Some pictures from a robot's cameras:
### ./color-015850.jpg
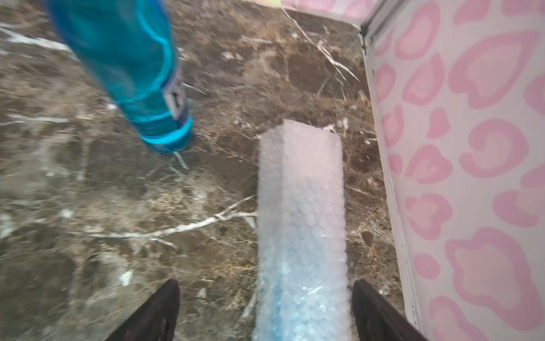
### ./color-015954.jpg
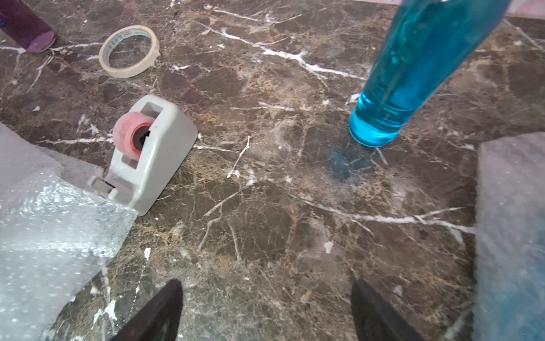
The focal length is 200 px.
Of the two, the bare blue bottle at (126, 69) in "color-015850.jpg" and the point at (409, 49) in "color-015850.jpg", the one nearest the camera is the bare blue bottle at (126, 69) in "color-015850.jpg".
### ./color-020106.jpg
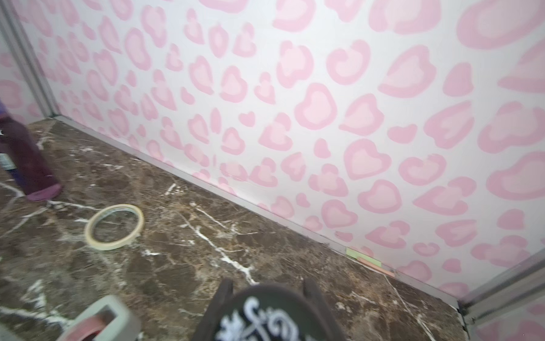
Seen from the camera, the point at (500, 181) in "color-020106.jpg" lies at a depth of 30.9 centimetres.
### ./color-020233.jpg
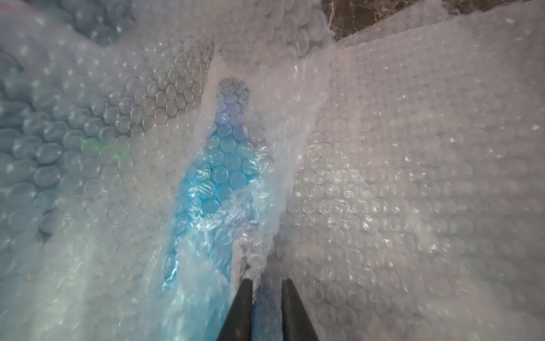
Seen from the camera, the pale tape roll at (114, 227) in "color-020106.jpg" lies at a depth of 37.7 centimetres.
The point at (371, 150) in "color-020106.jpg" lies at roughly 35.2 centimetres from the camera.
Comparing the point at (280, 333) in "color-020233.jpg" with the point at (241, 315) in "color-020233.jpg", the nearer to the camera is the point at (241, 315) in "color-020233.jpg".
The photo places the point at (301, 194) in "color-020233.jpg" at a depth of 15.1 centimetres.
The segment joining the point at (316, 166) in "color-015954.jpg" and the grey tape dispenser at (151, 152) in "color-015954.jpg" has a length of 17.7 centimetres.
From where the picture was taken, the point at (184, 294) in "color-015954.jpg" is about 19.8 centimetres away.
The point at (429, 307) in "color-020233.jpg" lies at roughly 10.8 centimetres from the camera.
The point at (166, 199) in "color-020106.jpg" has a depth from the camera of 45.0 centimetres.
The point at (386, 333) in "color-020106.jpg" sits 33.7 centimetres from the camera.
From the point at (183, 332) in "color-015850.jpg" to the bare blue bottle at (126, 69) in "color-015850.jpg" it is 19.9 centimetres.
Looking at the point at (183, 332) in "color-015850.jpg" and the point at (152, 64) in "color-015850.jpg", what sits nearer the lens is the point at (152, 64) in "color-015850.jpg".
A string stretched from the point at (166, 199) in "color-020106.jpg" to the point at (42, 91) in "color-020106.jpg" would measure 54.5 centimetres.
